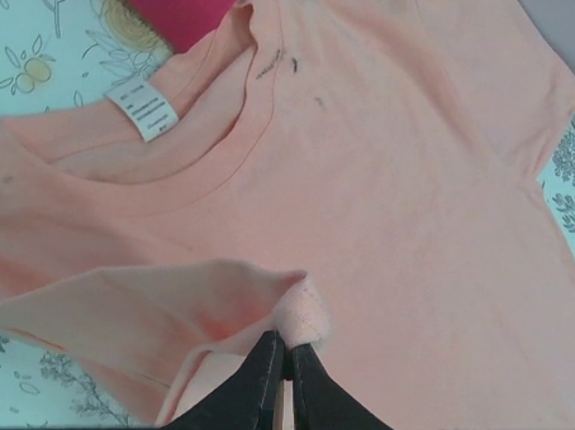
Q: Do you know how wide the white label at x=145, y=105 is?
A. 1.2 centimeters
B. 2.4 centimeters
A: B. 2.4 centimeters
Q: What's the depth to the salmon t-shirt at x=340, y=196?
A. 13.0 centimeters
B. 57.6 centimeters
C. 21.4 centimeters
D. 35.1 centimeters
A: D. 35.1 centimeters
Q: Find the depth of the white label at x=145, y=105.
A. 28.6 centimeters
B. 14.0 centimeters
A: A. 28.6 centimeters
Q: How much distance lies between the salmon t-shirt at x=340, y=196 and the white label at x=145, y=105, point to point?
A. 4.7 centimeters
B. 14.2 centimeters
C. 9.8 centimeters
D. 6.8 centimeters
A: B. 14.2 centimeters
